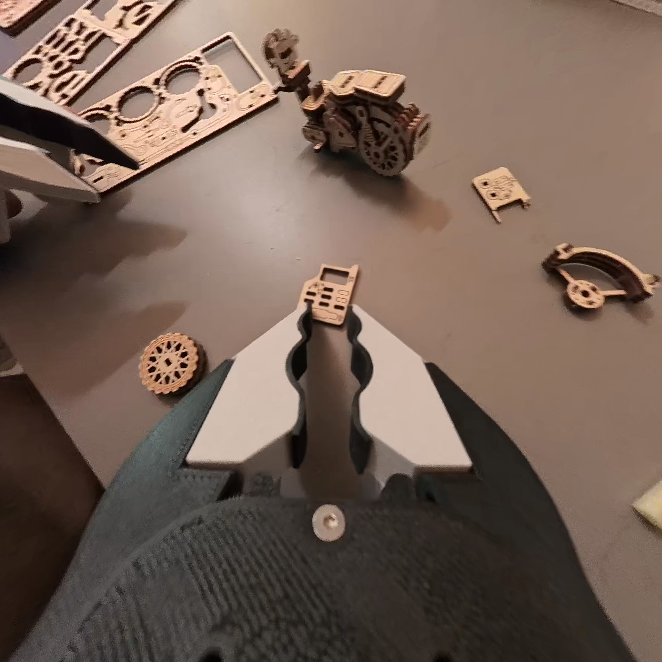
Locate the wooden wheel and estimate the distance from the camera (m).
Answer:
(172,363), 0.152 m

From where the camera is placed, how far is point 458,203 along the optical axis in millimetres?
168

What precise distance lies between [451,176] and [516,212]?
1.75 inches

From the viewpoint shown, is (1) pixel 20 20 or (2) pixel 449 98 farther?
(1) pixel 20 20

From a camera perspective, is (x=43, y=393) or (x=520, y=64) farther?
(x=520, y=64)

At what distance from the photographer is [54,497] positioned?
0.15 m

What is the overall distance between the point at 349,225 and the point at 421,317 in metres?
0.07

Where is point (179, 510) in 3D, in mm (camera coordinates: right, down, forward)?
(-30, 36, 55)

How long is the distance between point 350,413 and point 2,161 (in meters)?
0.19

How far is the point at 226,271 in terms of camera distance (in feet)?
0.57

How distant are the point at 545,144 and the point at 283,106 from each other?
0.18 m

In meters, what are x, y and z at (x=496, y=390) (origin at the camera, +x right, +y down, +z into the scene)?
(0.082, 0.029, 0.137)

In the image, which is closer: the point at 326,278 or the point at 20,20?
the point at 326,278

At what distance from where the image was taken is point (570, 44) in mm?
191

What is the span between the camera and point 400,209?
0.17m

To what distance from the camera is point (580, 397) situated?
13.2 cm

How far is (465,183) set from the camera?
17.1cm

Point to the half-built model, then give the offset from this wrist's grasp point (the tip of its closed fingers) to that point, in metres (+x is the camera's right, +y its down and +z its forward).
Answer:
(361,121), offset (0.017, -0.102, 0.002)

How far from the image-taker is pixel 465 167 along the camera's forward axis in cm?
17.4
